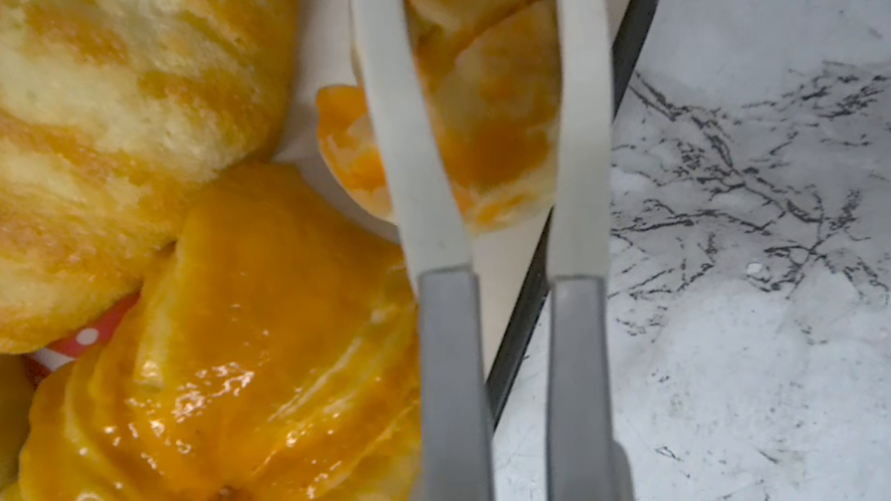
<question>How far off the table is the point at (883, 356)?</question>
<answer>About 0.000 metres</answer>
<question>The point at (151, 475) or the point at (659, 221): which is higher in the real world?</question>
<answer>The point at (151, 475)</answer>
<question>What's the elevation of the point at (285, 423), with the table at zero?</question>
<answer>About 0.039 metres</answer>
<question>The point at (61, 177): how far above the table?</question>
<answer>About 0.041 metres</answer>
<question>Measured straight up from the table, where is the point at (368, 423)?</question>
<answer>About 0.035 metres</answer>
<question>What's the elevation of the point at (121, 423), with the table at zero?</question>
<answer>About 0.039 metres</answer>
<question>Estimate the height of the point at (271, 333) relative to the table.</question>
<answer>About 0.041 metres</answer>
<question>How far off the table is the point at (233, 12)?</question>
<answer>About 0.035 metres</answer>
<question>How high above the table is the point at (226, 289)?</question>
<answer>About 0.041 metres</answer>
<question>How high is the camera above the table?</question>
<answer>About 0.194 metres</answer>
